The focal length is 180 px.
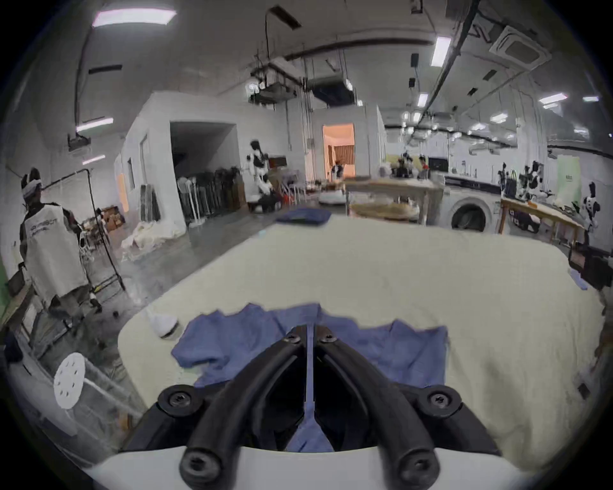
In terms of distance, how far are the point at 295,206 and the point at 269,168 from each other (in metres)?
1.819

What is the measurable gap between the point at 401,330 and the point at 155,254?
3385 mm

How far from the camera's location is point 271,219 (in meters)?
3.285

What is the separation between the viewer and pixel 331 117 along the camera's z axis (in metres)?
5.363

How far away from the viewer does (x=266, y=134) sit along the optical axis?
16.310 ft

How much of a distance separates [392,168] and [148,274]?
3.915 m

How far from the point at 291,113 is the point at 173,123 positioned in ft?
12.971

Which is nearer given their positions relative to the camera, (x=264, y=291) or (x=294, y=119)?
(x=264, y=291)

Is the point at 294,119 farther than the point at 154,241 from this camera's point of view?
Yes

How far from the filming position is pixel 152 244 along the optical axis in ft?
8.223

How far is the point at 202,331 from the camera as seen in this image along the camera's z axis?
0.309 metres

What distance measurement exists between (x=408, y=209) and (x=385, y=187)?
0.501 meters

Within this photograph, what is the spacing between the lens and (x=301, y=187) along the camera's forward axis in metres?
4.304

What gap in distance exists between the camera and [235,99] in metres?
3.739

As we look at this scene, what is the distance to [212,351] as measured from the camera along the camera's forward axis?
0.266 m

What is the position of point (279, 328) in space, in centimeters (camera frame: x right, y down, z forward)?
(-5.3, 16.1, 32.6)

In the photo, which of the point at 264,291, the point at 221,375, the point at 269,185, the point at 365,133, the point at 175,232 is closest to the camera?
the point at 221,375

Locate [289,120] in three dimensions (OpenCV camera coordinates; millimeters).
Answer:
(-608, -4321, 5298)

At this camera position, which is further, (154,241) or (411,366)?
(154,241)

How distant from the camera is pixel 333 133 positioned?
5.934m

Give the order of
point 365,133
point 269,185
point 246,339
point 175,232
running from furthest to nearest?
point 365,133 → point 269,185 → point 175,232 → point 246,339

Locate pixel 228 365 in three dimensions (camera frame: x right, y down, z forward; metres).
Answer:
(-0.134, 0.206, 0.249)

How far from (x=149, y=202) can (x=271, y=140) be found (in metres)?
4.085
